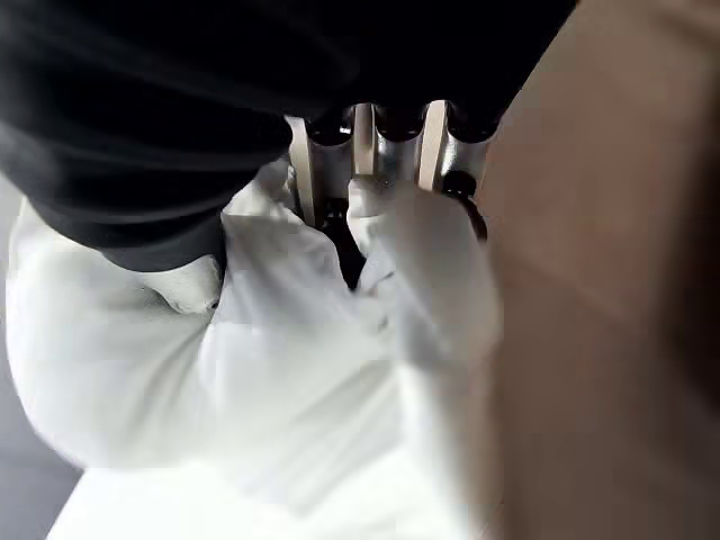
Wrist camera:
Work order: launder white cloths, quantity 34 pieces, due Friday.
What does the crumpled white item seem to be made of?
Soft, thin fabric
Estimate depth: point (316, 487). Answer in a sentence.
In this image, the depth of point (316, 487) is roughly 10.2 centimetres.
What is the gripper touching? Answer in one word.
Cloth
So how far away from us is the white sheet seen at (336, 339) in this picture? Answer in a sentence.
From where the picture was taken, the white sheet seen at (336, 339) is about 9.7 centimetres away.
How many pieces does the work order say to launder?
The work order says to launder 34 pieces.
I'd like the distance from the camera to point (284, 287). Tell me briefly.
Point (284, 287) appears at a camera distance of 9.9 centimetres.
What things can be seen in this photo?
A crumpled white cloth, dark gripper parts with metallic pieces, and a blurry brown surface are in view.
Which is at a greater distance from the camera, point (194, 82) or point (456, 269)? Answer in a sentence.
Depth comparison of point (194, 82) and point (456, 269): the farther is point (456, 269).
